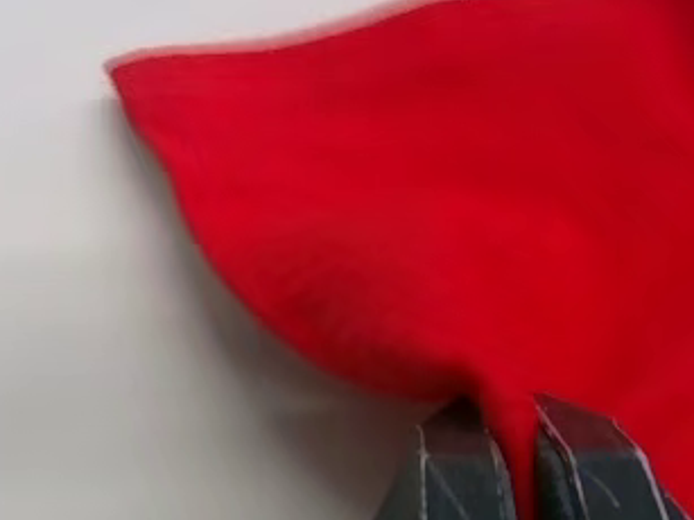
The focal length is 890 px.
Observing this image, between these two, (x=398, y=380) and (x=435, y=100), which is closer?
(x=398, y=380)

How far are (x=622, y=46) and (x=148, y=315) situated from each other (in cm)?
8.6

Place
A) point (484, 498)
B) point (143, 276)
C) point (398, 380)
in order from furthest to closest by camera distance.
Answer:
point (143, 276) > point (398, 380) > point (484, 498)

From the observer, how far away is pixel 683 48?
0.15 metres

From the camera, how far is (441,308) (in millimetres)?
99

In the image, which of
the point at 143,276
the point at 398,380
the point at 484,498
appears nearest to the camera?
the point at 484,498

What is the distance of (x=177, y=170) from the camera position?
0.426 ft

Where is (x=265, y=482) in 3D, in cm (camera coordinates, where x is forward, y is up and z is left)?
(10.7, -2.7, 1.0)

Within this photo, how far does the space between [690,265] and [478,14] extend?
54 mm

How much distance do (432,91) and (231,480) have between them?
0.07 m

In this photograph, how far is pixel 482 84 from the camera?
0.14 metres

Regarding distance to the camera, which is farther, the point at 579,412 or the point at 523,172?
the point at 523,172

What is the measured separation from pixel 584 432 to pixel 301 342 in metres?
0.04

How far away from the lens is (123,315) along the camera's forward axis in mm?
132

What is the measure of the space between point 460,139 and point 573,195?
1.9 cm

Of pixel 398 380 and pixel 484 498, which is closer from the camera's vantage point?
pixel 484 498

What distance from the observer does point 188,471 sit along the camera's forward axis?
111 mm

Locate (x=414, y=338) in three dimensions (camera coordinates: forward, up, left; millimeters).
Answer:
(96, -8, -7)

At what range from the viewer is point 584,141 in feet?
0.44

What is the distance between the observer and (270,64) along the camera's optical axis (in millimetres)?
145

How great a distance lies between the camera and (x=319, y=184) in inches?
4.95

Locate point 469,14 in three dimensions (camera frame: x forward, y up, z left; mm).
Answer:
(146, 39, -20)

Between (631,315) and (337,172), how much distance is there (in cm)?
4.5
